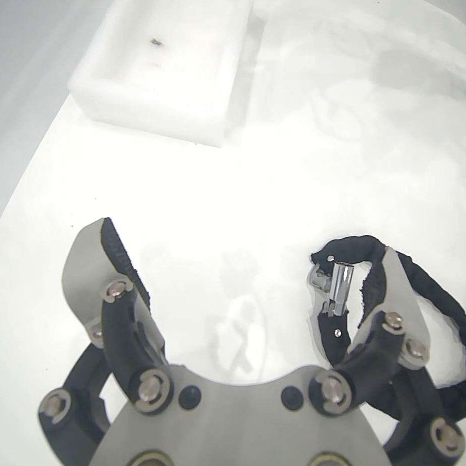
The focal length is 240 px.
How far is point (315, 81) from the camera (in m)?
0.336
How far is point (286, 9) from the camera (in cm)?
36.6
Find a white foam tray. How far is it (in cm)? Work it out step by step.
Location: (159, 65)
Edge pixels: (97, 30), (238, 62)
Size in pixels = sqrt((238 - 97)^2 + (62 - 30)^2) = 145 px
Physical size: about 15.8 cm
Distance = focal length * physical size / size in pixels = 240 * 15.8 / 145 = 26.2 cm
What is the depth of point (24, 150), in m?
0.278
